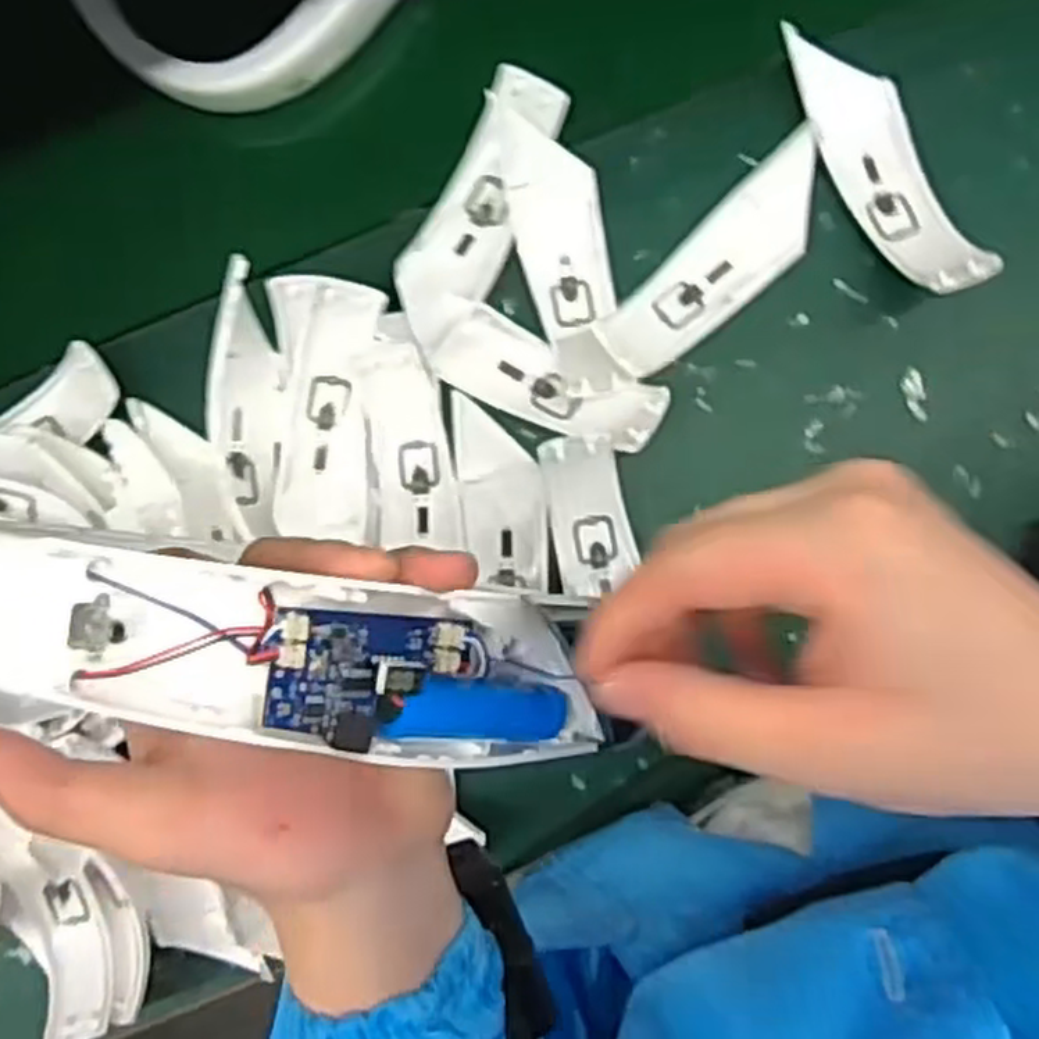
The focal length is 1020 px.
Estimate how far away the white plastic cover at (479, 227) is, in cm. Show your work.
Endpoints: (548, 81), (414, 337)
Real size ≈ 17.2 cm
Apparent size = √((548 - 414)² + (337 - 81)²) = 289 px
Depth = focal length × real size / apparent size = 1020 × 17.2 / 289 = 60.7 cm
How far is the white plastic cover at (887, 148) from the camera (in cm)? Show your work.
Endpoints: (785, 21), (954, 293)
Real size ≈ 18.8 cm
Apparent size = √((954 - 785)² + (293 - 21)²) = 320 px
Depth = focal length × real size / apparent size = 1020 × 18.8 / 320 = 59.9 cm
